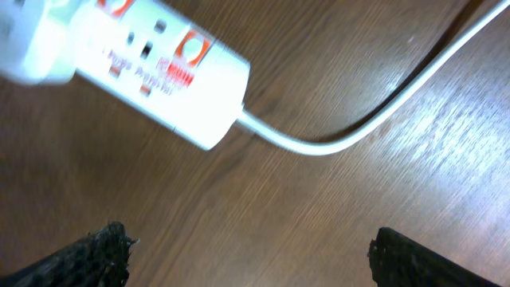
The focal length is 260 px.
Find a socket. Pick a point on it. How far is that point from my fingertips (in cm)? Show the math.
Where the fingertips would meet: pixel (252, 237), depth ≈ 9.5 cm
Socket: pixel (151, 58), depth ≈ 17.0 cm
Ahead = object depth − fingertip depth = 17.0 − 9.5 = 7.5 cm
Right of the fingertips ≈ -6.6 cm
Down from the fingertips ≈ -9.0 cm
Total distance = √(ahead² + right² + down²) = √(7.5² + (-6.6)² + (-9.0)²) = 13.4 cm
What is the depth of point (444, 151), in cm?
22.5
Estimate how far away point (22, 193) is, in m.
0.209
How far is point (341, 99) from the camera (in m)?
0.209
